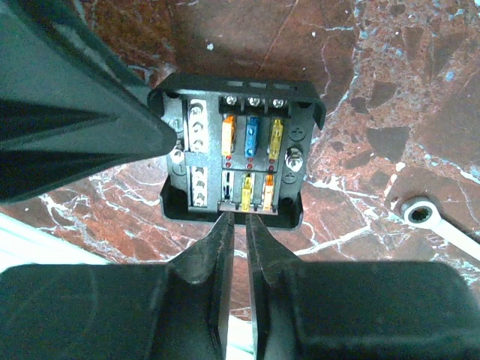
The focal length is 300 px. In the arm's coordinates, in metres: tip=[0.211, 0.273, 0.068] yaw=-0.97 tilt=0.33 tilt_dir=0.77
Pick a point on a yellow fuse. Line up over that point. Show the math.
Yellow fuse: pixel (275, 142)
Spot straight below the gripper: (235, 184)
Error right in the picture ≈ 0.021 m
Error up in the picture ≈ 0.031 m
Picture right, in the arm's axes = (cos(yaw), sin(yaw)) = (cos(-0.97), sin(-0.97)) = (0.565, -0.825)
Picture up, in the arm's axes = (-sin(yaw), cos(yaw)) = (0.825, 0.565)
Move = error right × picture right + error up × picture up = 0.021 × (0.565, -0.825) + 0.031 × (0.825, 0.565) = (0.037, 0.000) m
Target = tip + move = (0.211, 0.273) + (0.037, 0.000) = (0.248, 0.273) m
Length of the move = √(0.037² + 0.000²) = 0.037 m
Lined up before the move (within 0.02 m)? 0.037 ≥ 0.02, so no
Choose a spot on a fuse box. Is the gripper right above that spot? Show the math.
Fuse box: pixel (237, 159)
Spot straight below the gripper: (235, 184)
Error right in the picture ≈ 0.001 m
Error up in the picture ≈ 0.017 m
Picture right, in the arm's axes = (cos(yaw), sin(yaw)) = (cos(-0.97), sin(-0.97)) = (0.565, -0.825)
Picture up, in the arm's axes = (-sin(yaw), cos(yaw)) = (0.825, 0.565)
Move = error right × picture right + error up × picture up = 0.001 × (0.565, -0.825) + 0.017 × (0.825, 0.565) = (0.015, 0.009) m
Target = tip + move = (0.211, 0.273) + (0.015, 0.009) = (0.226, 0.282) m
Length of the move = √(0.015² + 0.009²) = 0.017 m
Lined up (within 0.02 m)? 0.017 < 0.02, so yes
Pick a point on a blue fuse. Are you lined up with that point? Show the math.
Blue fuse: pixel (252, 123)
Spot straight below the gripper: (235, 184)
Error right in the picture ≈ 0.009 m
Error up in the picture ≈ 0.040 m
Picture right, in the arm's axes = (cos(yaw), sin(yaw)) = (cos(-0.97), sin(-0.97)) = (0.565, -0.825)
Picture up, in the arm's axes = (-sin(yaw), cos(yaw)) = (0.825, 0.565)
Move = error right × picture right + error up × picture up = 0.009 × (0.565, -0.825) + 0.040 × (0.825, 0.565) = (0.038, 0.015) m
Target = tip + move = (0.211, 0.273) + (0.038, 0.015) = (0.249, 0.288) m
Length of the move = √(0.038² + 0.015²) = 0.041 m
Lined up (within 0.02 m)? 0.041 ≥ 0.02, so no
